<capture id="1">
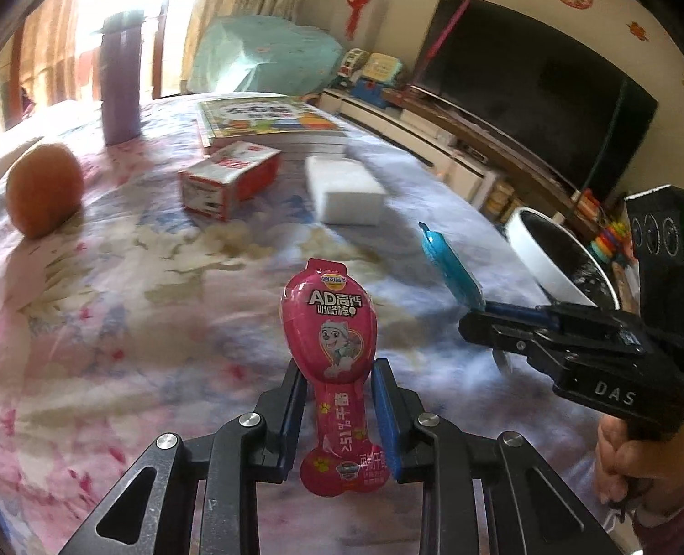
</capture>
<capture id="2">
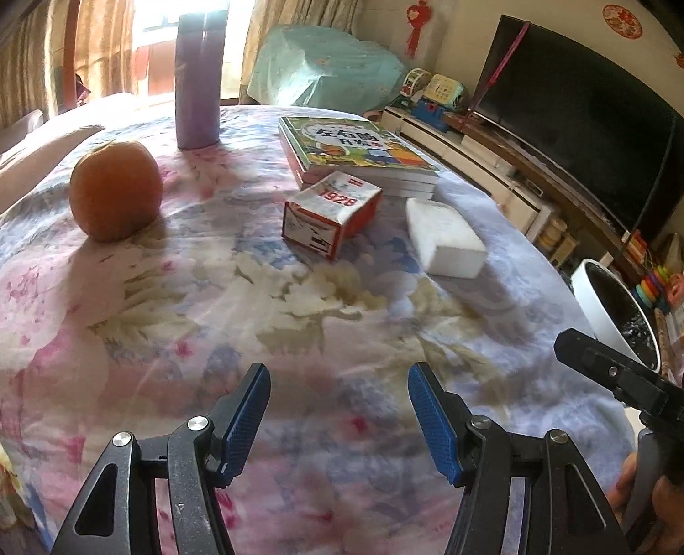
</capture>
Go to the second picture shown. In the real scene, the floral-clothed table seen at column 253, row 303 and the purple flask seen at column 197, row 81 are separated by 331 mm, point to point.
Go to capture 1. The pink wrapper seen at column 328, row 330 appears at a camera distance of 114 mm.
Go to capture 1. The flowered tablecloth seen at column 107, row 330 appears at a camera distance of 133 mm.
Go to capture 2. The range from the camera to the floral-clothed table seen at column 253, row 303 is 193 mm.
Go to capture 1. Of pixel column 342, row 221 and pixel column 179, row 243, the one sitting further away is pixel column 342, row 221.
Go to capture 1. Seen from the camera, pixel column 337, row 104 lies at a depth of 1648 mm.
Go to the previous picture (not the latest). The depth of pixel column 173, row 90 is 1846 mm.
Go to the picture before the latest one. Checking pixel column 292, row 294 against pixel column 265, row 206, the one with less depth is pixel column 292, row 294.
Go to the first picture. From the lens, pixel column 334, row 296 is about 124 mm away.
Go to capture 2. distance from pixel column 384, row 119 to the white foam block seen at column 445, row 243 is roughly 1892 mm
